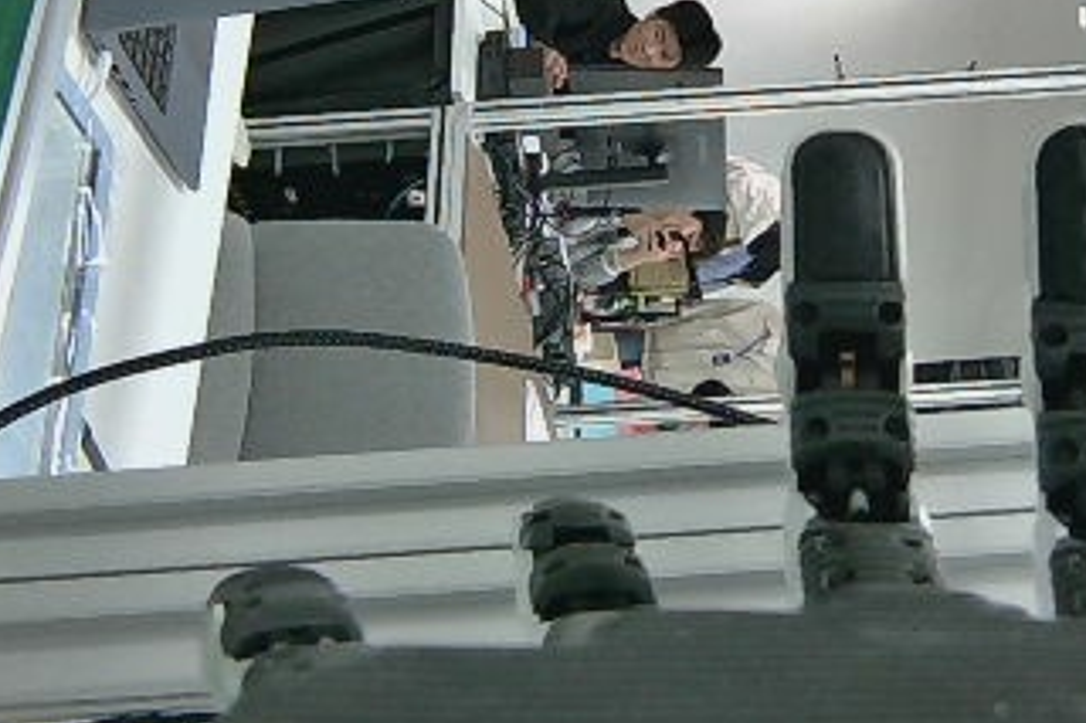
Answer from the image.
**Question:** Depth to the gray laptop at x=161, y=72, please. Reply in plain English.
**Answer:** About 46.1 in.

